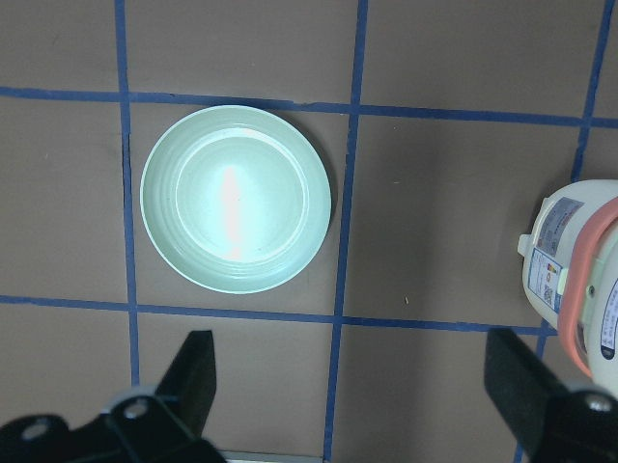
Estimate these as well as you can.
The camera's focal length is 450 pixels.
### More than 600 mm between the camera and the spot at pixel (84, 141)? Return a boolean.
False

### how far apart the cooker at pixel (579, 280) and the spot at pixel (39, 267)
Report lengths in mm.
545 mm

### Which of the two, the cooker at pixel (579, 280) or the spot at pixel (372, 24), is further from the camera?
The spot at pixel (372, 24)

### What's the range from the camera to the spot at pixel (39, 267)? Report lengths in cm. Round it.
51 cm

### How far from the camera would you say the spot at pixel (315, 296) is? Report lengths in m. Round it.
0.51 m

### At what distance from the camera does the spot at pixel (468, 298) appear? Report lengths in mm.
504 mm

